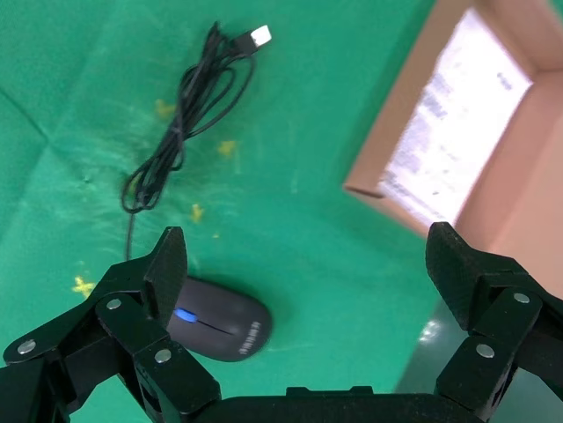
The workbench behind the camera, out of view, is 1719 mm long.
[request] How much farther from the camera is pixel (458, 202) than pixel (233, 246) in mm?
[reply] It's 113 mm deeper.
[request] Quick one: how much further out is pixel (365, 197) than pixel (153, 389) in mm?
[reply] Roughly 274 mm.
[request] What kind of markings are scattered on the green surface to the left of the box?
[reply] Small yellow marks
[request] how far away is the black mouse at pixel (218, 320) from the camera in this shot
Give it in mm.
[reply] Estimated at 309 mm.
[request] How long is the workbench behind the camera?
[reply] 1719 mm
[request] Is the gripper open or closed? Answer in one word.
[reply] Open
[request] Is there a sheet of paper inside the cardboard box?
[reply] Yes, a white sheet of paper is inside the box.
